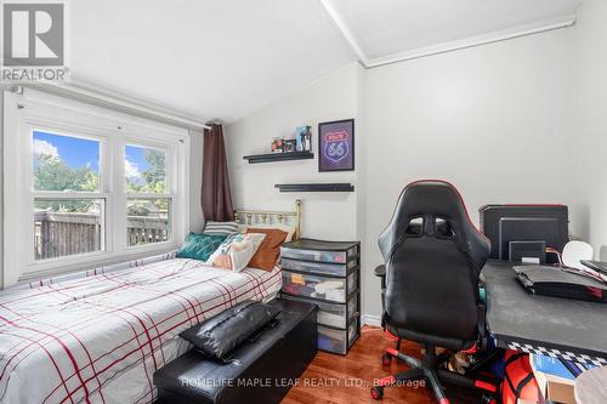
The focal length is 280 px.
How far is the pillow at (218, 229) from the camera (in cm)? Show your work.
Opposite edges: (203, 228), (239, 228)
Physical size ≈ 38.3 cm
Apparent size = 239 − 203 = 36 px
Distance from the camera = focal length × physical size ÷ apparent size = 280 × 38.3 ÷ 36 = 297.9 cm
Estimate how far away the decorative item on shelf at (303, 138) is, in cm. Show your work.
Opposite edges: (303, 125), (303, 151)
Physical size ≈ 25.5 cm
Apparent size = 151 − 125 = 26 px
Distance from the camera = focal length × physical size ÷ apparent size = 280 × 25.5 ÷ 26 = 274.6 cm
